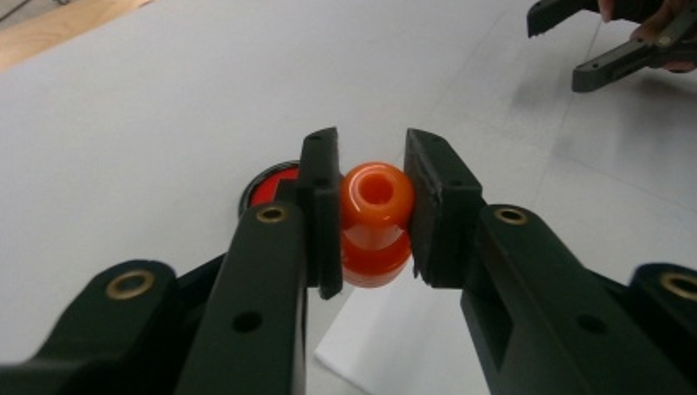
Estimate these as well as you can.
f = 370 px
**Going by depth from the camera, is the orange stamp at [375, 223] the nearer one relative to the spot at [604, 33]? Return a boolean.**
True

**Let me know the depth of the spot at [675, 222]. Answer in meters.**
0.236 m.

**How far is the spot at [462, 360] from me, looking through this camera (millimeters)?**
174 mm.

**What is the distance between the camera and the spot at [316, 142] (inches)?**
4.1 in.

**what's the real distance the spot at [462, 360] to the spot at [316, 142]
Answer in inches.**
5.2 in.

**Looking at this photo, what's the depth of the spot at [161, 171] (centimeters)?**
23.1 cm.

